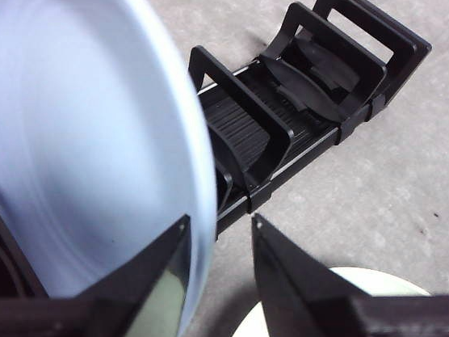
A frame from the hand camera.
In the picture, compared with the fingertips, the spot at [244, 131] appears higher.
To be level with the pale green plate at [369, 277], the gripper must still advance 4 in.
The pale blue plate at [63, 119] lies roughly 5 in from the fingertips.
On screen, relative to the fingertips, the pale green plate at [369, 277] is lower.
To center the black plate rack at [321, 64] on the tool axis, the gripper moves 4 in to the right and 1 in up.
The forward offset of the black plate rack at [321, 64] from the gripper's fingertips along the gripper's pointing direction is 10 in.
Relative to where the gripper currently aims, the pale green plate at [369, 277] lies 4 in to the right and 4 in down.
